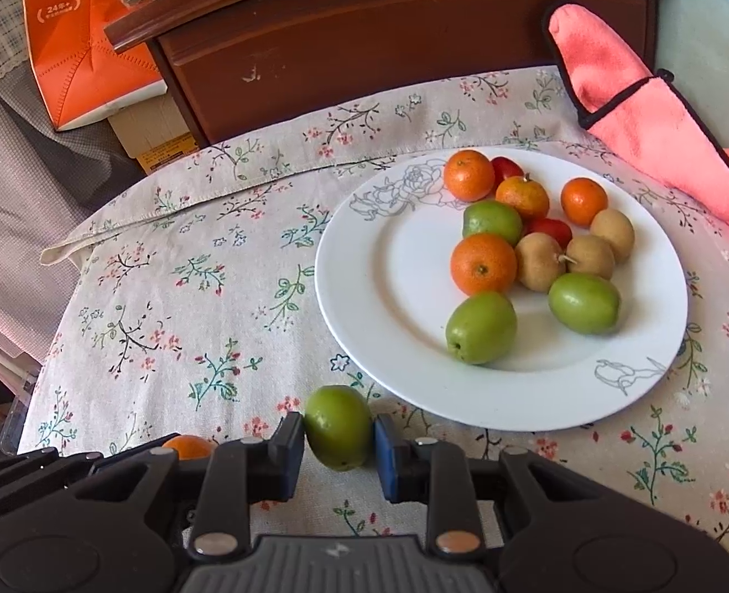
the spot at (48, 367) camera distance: 9.5 inches
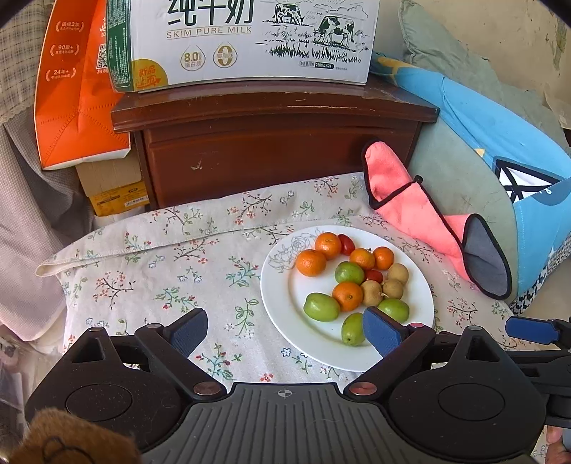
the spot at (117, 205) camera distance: 17.4 inches
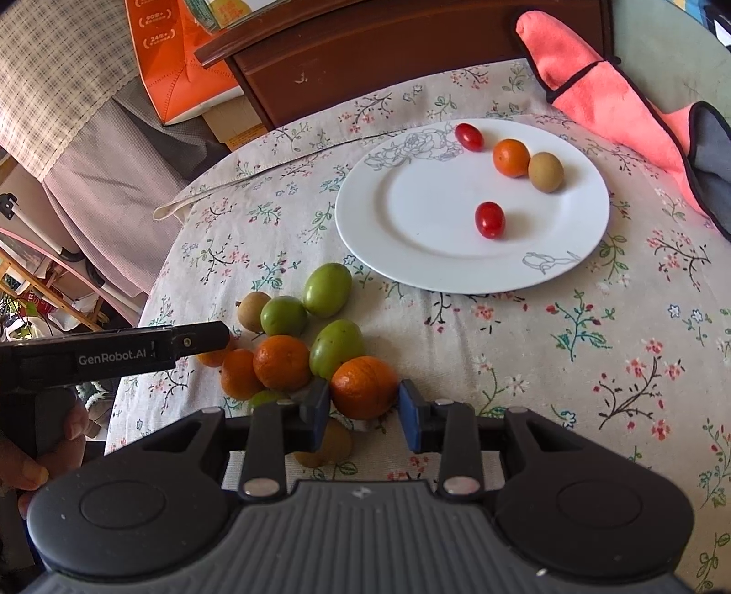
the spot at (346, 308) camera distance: 8.4 inches
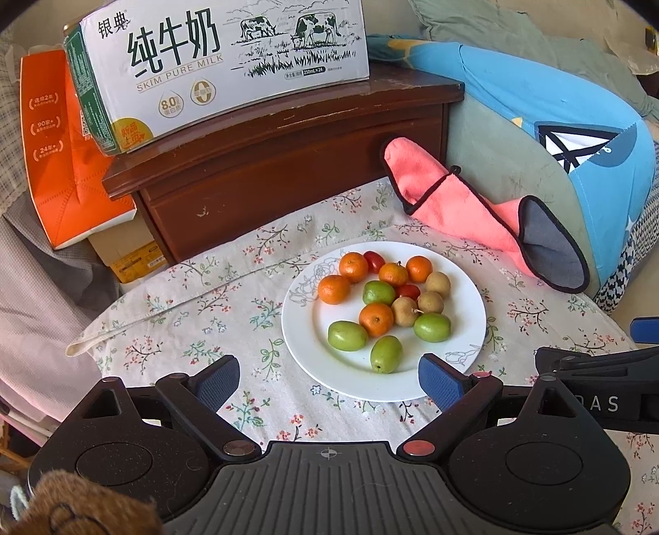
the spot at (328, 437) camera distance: 9.1 inches
